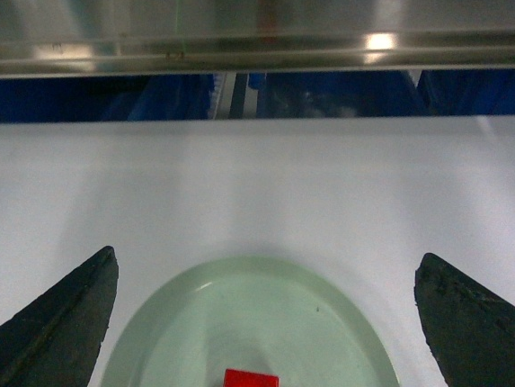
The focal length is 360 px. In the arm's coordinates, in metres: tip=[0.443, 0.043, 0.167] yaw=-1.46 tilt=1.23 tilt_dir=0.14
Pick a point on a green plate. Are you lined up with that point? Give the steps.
Green plate: at (254, 314)
Where the gripper would land, going straight down: (270, 386)
Offset right in the picture ≈ -0.008 m
Offset up in the picture ≈ 0.045 m
Picture right, in the arm's axes = (cos(yaw), sin(yaw)) = (cos(-1.46), sin(-1.46)) = (0.111, -0.994)
Picture up, in the arm's axes = (-sin(yaw), cos(yaw)) = (0.994, 0.111)
Move = offset right × picture right + offset up × picture up = -0.008 × (0.111, -0.994) + 0.045 × (0.994, 0.111) = (0.044, 0.013) m
Goal = tip + move = (0.443, 0.043) + (0.044, 0.013) = (0.487, 0.056) m
Distance to move = √(0.044² + 0.013²) = 0.046 m
Lined up (within 0.02 m)? 0.046 ≥ 0.02, so no
